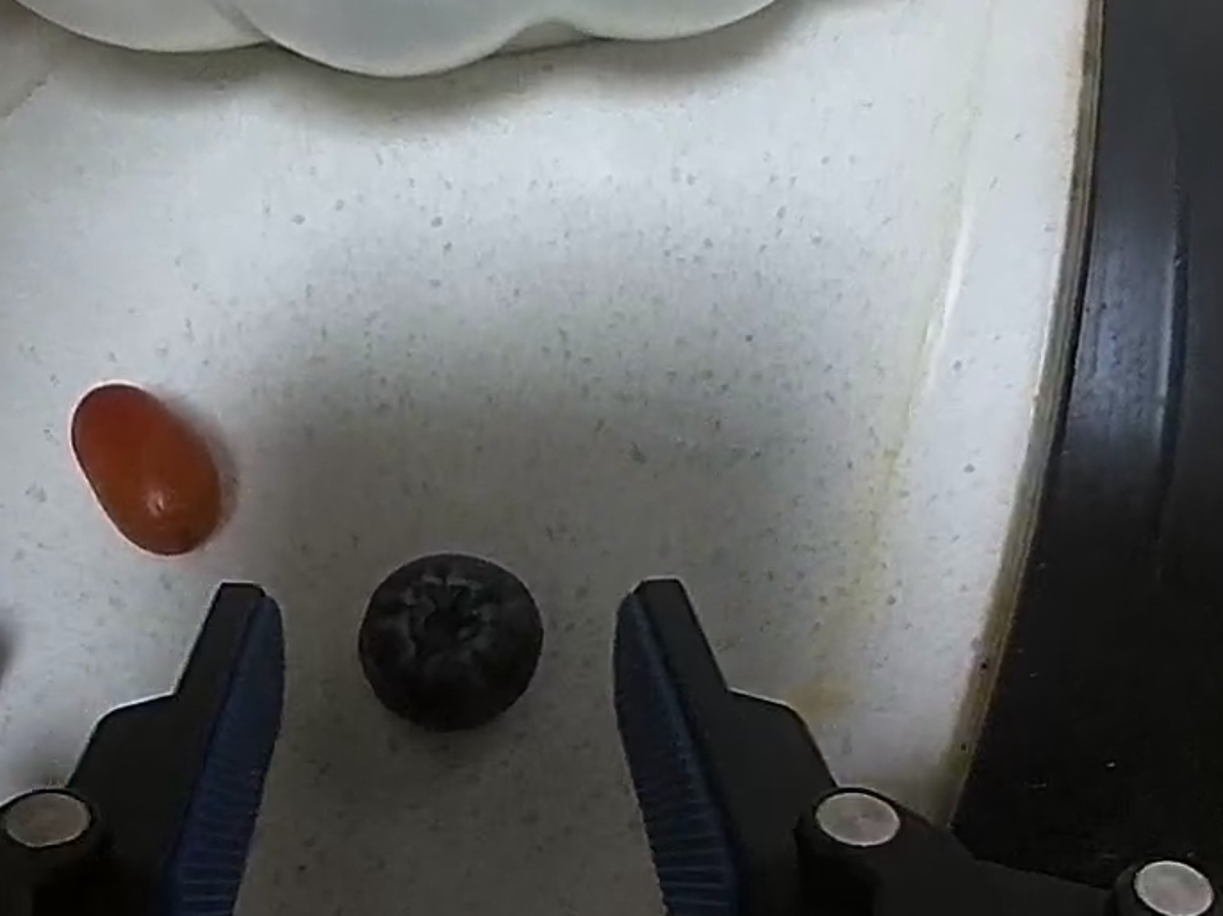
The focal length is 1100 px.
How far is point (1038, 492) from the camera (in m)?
0.141
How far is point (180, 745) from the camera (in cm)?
8.8
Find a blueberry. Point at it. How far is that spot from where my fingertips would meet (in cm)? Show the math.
Where the fingertips would meet: at (456, 617), depth ~ 12.9 cm
Blueberry: at (451, 637), depth ~ 12.7 cm
Ahead = object depth - fingertip depth = 12.7 - 12.9 = -0.2 cm
Right of the fingertips ~ -0.1 cm
Down from the fingertips ~ 0.2 cm
Distance = sqrt(ahead**2 + right**2 + down**2) = sqrt((-0.2)**2 + (-0.1)**2 + 0.2**2) = 0.3 cm
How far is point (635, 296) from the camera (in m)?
0.171
